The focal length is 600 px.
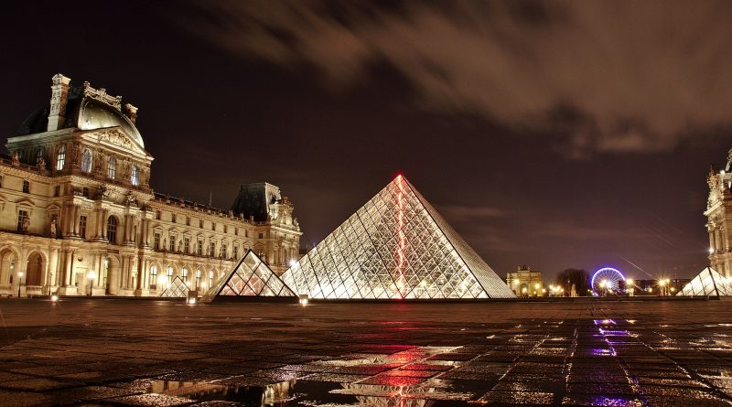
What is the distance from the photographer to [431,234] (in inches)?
1485

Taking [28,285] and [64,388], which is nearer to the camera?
[64,388]

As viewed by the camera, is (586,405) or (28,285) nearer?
(586,405)

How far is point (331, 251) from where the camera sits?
3916cm

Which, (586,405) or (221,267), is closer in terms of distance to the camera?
(586,405)

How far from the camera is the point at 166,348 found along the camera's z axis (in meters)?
6.22

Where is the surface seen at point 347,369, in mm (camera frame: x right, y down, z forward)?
(-146, 1287, 4680)

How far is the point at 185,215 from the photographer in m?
73.4

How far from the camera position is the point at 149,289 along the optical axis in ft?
203

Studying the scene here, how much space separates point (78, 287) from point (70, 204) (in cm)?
725

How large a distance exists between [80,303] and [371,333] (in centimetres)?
2624

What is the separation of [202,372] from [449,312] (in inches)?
569

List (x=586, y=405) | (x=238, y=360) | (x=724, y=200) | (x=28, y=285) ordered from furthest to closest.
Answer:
(x=724, y=200), (x=28, y=285), (x=238, y=360), (x=586, y=405)

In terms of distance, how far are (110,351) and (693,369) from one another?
518 centimetres

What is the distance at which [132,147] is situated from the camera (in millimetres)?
59594

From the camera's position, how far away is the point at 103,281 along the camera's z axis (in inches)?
2203

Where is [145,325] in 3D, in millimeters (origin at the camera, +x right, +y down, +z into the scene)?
(-3839, 2123, 10508)

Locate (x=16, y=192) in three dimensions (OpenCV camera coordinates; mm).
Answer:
(-29468, -924, 50719)

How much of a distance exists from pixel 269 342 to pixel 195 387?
3.35 metres

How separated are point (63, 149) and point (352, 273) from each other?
108ft

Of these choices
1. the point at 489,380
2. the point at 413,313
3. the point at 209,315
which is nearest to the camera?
the point at 489,380

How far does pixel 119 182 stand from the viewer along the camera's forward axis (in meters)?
57.8

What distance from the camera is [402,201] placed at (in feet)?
132
